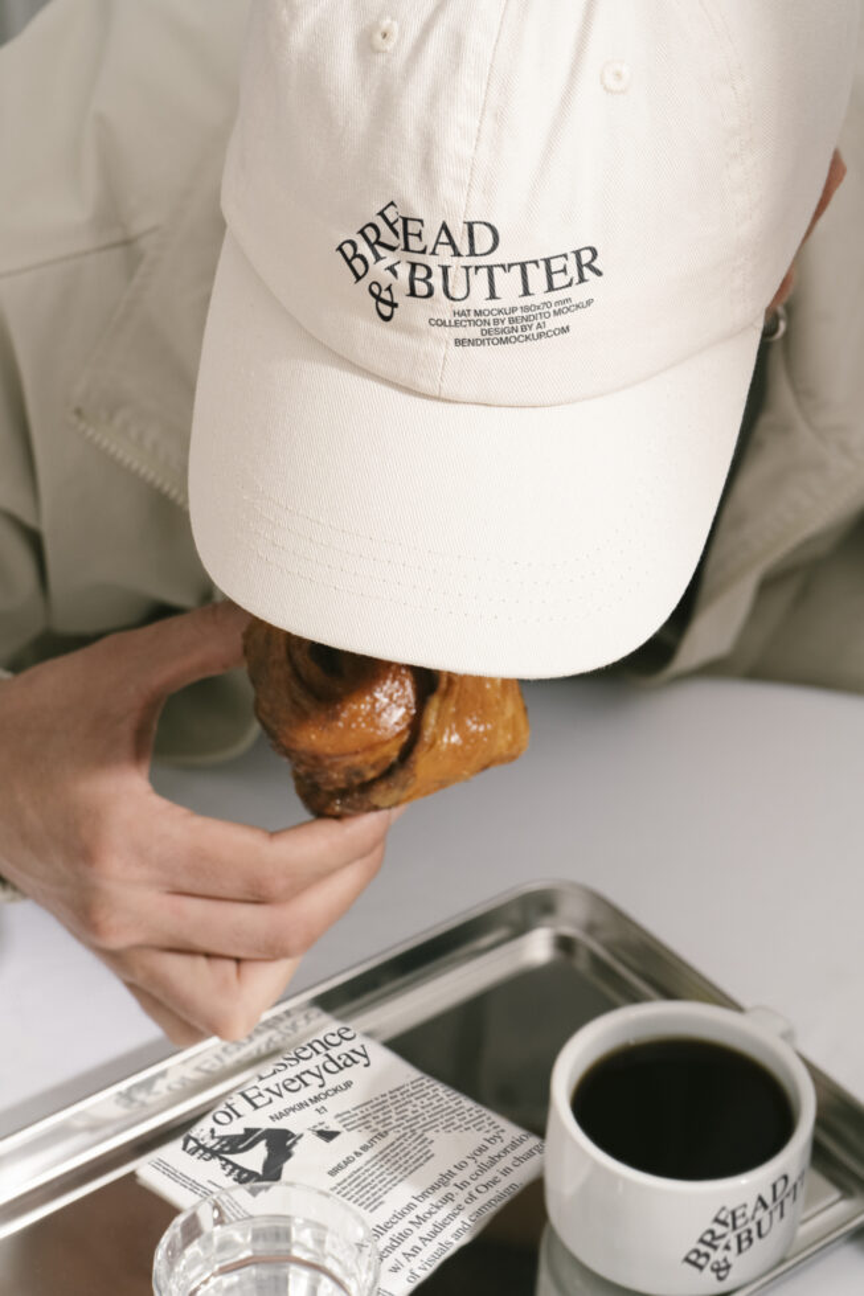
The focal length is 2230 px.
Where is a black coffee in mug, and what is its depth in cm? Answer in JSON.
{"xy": [683, 1110], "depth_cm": 68.8}
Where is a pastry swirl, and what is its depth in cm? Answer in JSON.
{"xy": [376, 721], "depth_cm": 72.4}
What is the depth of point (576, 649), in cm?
66.7
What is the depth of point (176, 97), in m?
0.855
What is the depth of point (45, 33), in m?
0.877
